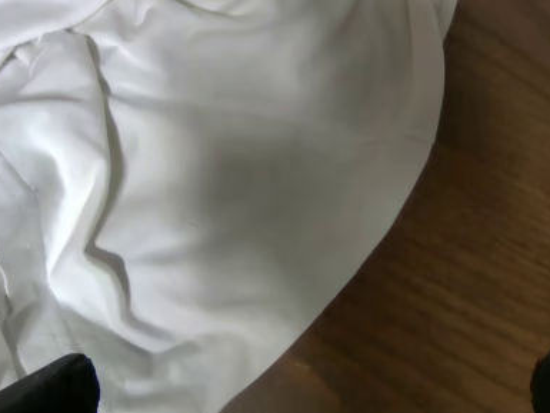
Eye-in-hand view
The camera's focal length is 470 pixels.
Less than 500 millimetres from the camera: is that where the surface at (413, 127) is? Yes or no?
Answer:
yes
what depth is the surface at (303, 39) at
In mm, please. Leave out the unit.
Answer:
219
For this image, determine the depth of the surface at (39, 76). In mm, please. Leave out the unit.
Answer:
193
